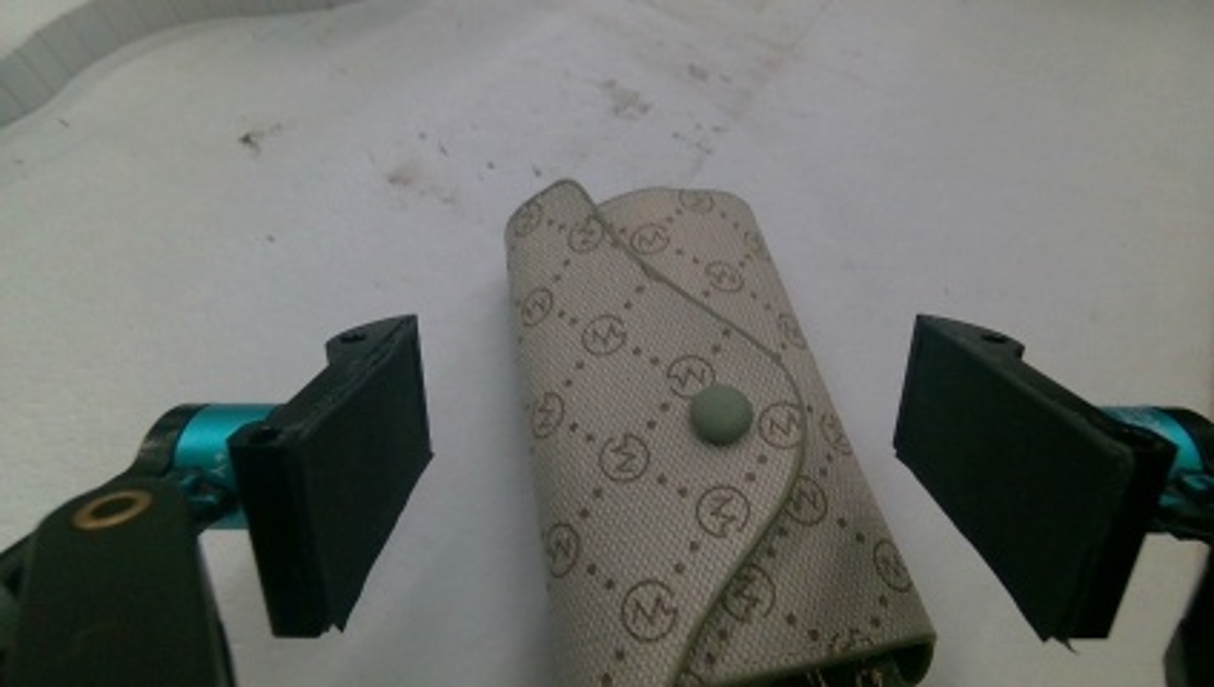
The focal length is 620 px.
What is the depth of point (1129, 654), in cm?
11.9
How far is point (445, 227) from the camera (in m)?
0.171
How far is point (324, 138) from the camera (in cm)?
19.0
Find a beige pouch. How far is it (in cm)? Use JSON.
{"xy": [731, 579], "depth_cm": 9.2}
